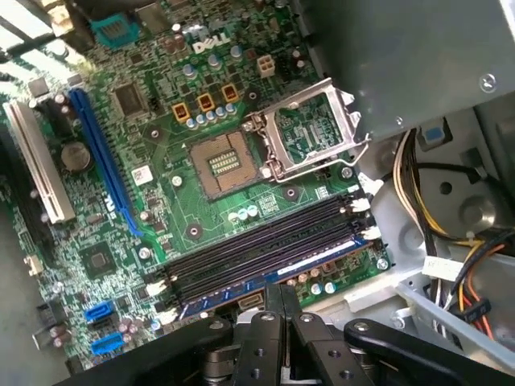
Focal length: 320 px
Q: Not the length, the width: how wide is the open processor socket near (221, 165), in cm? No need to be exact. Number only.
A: 4
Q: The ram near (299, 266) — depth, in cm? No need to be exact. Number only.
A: 20
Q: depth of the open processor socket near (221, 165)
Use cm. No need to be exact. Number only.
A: 23
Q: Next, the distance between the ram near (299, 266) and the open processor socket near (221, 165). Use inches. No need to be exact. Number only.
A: 4
